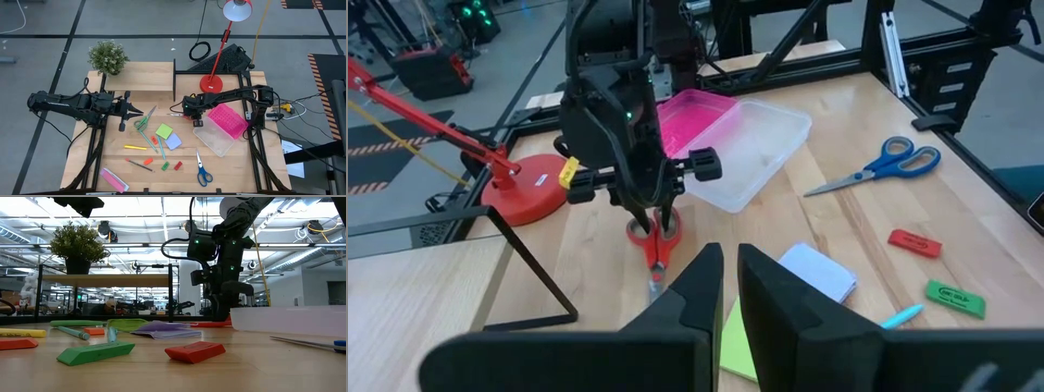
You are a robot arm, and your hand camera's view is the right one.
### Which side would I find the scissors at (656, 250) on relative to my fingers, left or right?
left

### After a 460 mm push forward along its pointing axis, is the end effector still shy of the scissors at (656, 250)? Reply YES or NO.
NO

